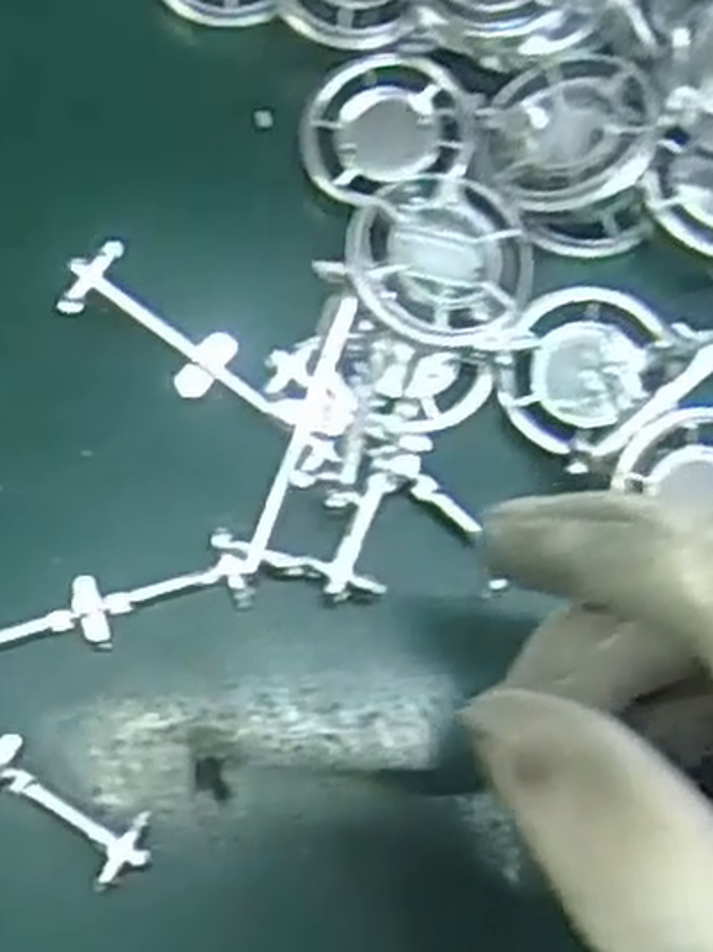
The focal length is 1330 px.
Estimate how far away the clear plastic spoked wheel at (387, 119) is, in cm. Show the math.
Endpoints: (299, 128), (474, 128)
Physical span ≈ 4.1 cm
Span in pixels = 474 - 299 = 175 px
Distance from the camera = focal length * physical span / span in pixels = 1330 * 4.1 / 175 = 31.2 cm
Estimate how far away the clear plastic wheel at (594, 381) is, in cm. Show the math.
Endpoints: (635, 297), (516, 430)
Physical span ≈ 3.9 cm
Span in pixels = sqrt((635 - 516)^2 + (430 - 297)^2) = 178 px
Distance from the camera = focal length * physical span / span in pixels = 1330 * 3.9 / 178 = 29.1 cm
